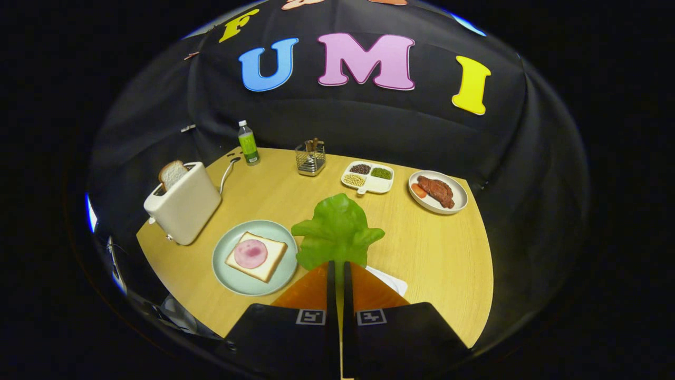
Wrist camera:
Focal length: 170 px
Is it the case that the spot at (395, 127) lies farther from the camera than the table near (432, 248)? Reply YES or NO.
YES.
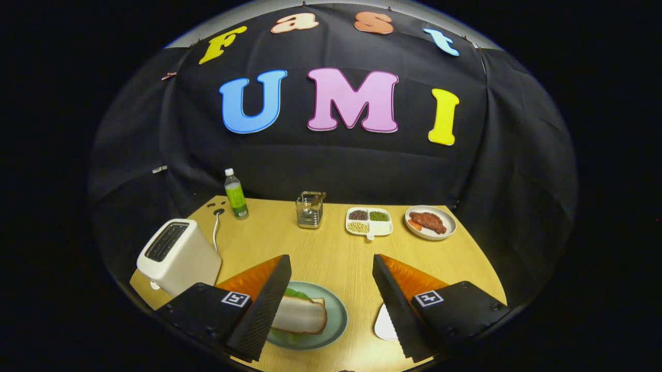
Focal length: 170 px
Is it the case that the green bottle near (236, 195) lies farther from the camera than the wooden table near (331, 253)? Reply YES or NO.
YES.
